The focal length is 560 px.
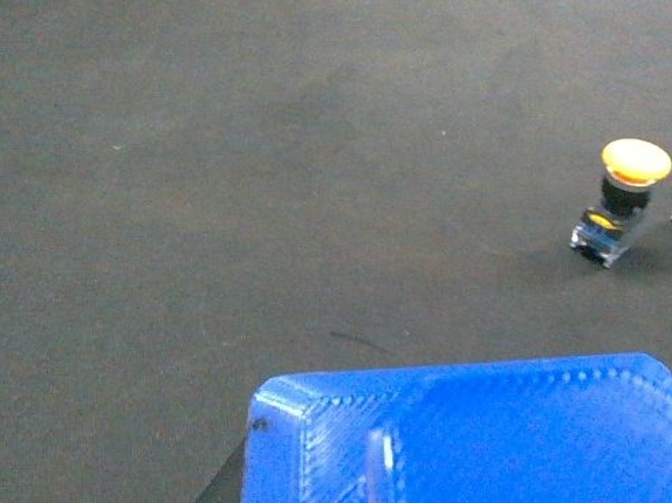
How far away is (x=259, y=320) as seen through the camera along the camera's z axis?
0.346 metres

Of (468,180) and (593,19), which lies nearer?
(468,180)

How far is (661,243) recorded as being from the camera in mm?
383

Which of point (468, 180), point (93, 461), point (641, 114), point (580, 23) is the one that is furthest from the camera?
point (580, 23)

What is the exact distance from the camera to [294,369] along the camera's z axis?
317 millimetres

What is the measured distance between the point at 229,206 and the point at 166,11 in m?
0.430

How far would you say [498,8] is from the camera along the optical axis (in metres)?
0.751

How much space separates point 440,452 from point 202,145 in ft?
1.525

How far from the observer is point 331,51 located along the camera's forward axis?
2.128ft

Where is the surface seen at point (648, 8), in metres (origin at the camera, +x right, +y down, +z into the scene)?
(0.429, -0.335, 0.748)

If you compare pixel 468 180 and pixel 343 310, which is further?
pixel 468 180

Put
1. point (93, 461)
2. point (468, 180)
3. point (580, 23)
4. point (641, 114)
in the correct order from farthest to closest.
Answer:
point (580, 23) > point (641, 114) > point (468, 180) > point (93, 461)

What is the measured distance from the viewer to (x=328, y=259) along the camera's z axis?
1.260 ft

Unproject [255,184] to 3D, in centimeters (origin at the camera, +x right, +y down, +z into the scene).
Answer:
(-6.3, -5.3, 45.4)

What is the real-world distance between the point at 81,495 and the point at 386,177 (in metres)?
0.306

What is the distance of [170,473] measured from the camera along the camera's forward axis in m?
0.274

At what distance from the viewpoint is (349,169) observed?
0.467 metres

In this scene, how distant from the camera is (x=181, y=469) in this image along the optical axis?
0.902 ft

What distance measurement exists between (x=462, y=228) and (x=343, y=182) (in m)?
0.106

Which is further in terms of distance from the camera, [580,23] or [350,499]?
[580,23]

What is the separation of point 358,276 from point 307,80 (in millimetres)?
300

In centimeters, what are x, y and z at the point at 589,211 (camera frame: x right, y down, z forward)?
(16.6, -2.6, 35.3)

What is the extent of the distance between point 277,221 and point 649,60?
1.630 feet
